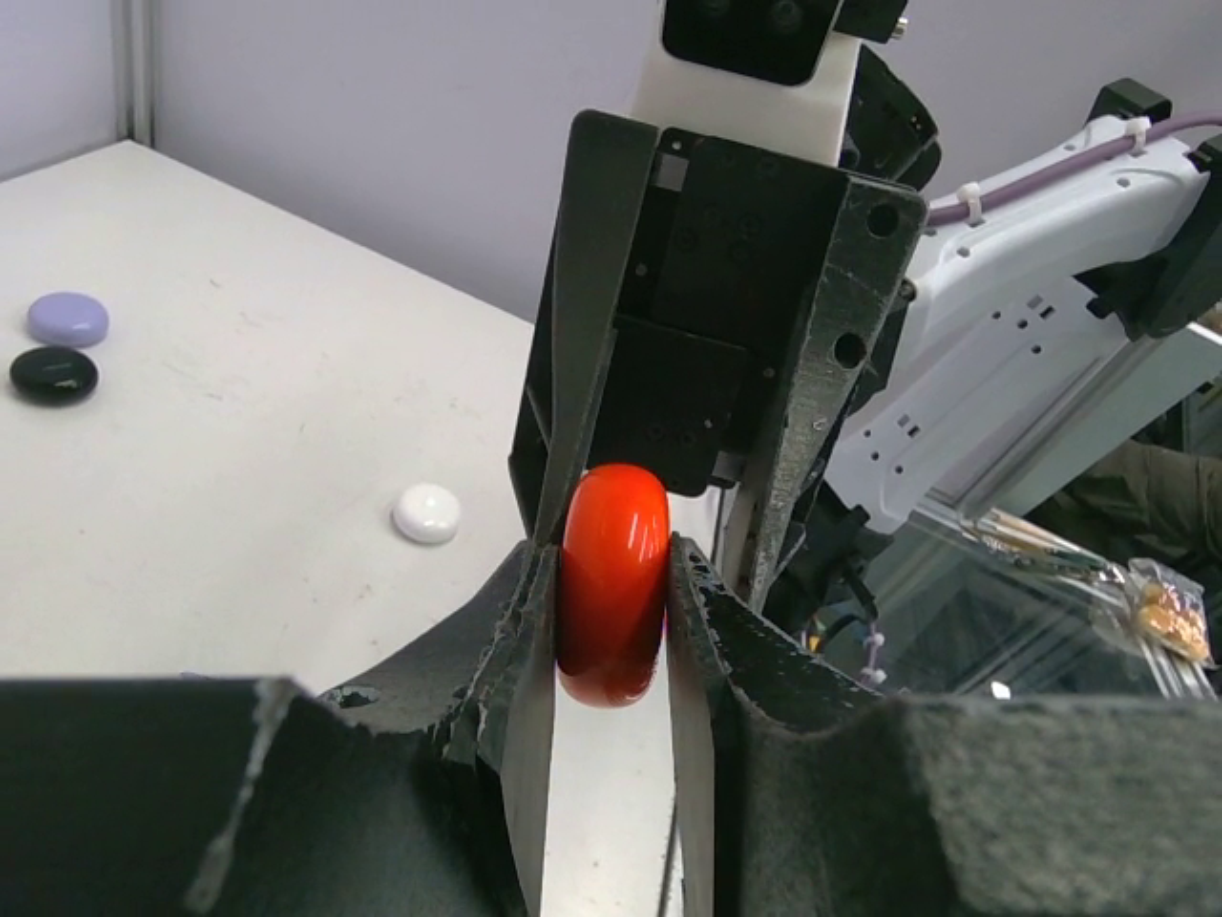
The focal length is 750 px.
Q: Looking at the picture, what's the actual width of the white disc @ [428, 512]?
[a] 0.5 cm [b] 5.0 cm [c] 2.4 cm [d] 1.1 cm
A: [b] 5.0 cm
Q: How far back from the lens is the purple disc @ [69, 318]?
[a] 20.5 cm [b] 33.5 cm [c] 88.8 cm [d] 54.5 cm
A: [d] 54.5 cm
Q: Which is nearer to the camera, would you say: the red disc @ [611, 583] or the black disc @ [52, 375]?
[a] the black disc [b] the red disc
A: [b] the red disc
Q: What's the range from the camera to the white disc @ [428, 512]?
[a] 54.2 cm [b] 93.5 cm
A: [a] 54.2 cm
